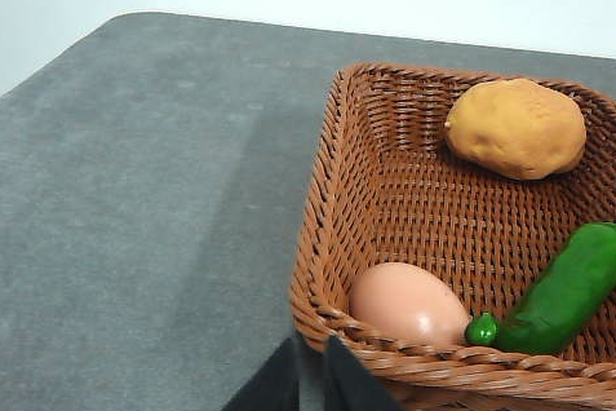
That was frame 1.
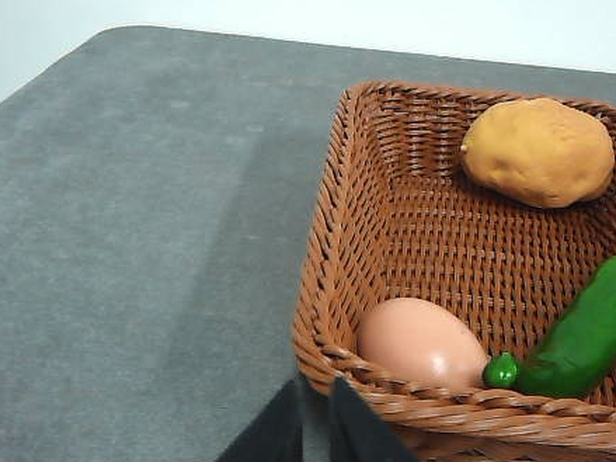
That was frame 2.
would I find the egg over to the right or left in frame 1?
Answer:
Right.
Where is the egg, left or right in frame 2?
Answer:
Right.
